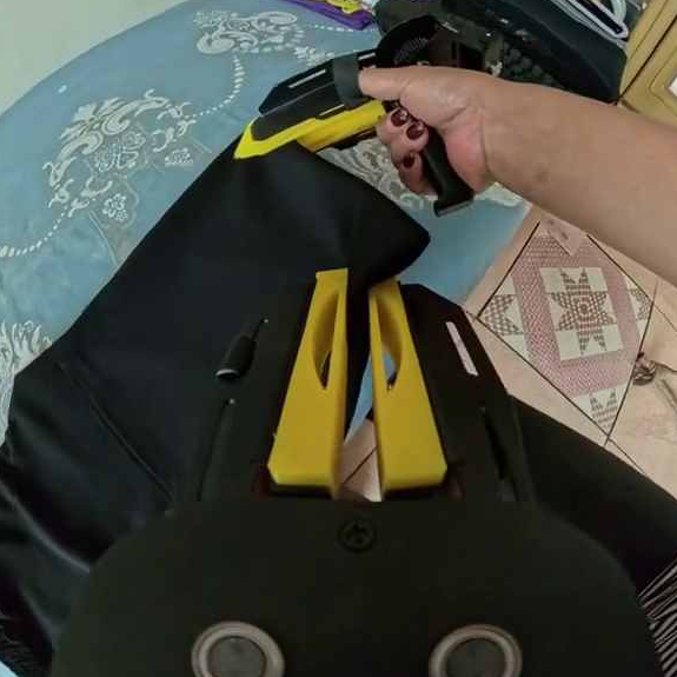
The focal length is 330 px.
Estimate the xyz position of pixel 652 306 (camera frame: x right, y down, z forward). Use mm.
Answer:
(1333, -79, 1013)

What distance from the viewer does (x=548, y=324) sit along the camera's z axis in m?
0.974

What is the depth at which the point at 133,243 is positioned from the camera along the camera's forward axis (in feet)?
1.246

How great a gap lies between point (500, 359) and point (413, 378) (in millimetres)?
986

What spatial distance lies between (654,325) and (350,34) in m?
1.516

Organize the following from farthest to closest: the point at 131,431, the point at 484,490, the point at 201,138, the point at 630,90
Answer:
the point at 630,90 > the point at 201,138 > the point at 131,431 > the point at 484,490

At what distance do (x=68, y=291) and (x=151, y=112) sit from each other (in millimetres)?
343

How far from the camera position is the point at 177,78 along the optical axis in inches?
18.39

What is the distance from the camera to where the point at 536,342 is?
0.959 m

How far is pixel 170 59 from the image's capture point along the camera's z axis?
48.3 centimetres

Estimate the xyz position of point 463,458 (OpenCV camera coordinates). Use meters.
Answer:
(0.026, 0.027, 0.067)

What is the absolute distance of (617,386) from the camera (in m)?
0.924

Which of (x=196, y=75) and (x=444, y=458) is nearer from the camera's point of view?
(x=444, y=458)

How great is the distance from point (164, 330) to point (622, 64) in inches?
40.57

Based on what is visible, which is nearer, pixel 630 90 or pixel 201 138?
pixel 201 138

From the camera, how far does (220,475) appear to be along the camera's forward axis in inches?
2.64

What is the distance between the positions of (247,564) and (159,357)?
1.079ft

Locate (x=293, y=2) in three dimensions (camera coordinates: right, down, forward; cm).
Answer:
(-13.4, -83.8, 55.7)

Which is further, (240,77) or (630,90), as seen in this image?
(630,90)

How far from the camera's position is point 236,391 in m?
0.082

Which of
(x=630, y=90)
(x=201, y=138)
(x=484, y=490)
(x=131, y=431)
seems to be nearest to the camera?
(x=484, y=490)

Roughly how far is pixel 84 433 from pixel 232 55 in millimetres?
696

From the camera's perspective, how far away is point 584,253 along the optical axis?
1.050 metres
